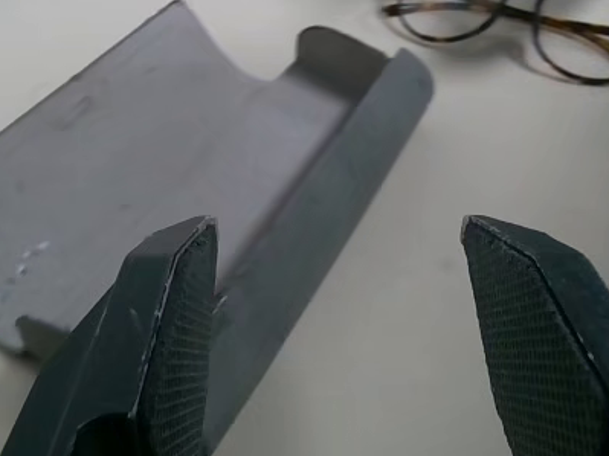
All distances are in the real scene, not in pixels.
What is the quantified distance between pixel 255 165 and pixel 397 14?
0.123 metres

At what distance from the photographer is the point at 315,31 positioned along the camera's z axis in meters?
0.251

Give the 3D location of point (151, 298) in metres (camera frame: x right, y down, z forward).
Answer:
(-0.018, 0.008, 0.073)

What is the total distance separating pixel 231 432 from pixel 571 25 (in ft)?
0.768

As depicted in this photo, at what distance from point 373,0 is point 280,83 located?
0.273 feet

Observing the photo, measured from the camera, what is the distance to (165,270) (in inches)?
3.04

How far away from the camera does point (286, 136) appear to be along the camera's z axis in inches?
9.10

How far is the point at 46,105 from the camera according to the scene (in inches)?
8.37

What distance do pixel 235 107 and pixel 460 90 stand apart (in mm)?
92

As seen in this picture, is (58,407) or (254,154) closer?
(58,407)

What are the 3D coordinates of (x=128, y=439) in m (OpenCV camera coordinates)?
(-0.018, 0.021, 0.061)

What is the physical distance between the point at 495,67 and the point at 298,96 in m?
0.085

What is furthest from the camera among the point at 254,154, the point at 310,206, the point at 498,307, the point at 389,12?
the point at 389,12

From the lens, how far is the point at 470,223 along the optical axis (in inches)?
4.04

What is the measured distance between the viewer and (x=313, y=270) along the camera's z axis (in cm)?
16.9

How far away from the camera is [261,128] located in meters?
0.234

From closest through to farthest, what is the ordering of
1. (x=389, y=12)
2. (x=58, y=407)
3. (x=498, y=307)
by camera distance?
(x=58, y=407) → (x=498, y=307) → (x=389, y=12)

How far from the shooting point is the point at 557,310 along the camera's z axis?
72 mm

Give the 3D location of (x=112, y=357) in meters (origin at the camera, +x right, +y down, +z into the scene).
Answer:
(-0.021, 0.014, 0.066)

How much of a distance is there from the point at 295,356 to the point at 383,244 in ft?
0.159

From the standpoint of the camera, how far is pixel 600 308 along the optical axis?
0.072 metres

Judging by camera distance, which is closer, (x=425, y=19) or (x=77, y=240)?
(x=77, y=240)

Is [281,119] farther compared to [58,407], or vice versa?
[281,119]
